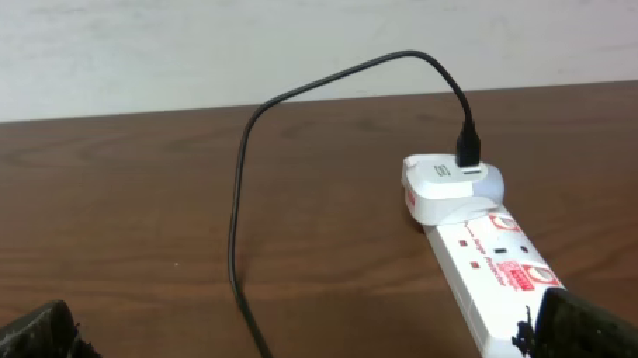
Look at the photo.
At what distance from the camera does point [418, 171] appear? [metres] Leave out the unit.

0.348

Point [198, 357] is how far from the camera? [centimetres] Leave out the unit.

27.8

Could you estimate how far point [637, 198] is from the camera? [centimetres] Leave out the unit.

40.8

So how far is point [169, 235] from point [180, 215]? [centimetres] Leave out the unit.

2.7

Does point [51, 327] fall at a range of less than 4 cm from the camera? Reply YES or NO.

NO

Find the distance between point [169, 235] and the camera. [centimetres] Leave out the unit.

38.1

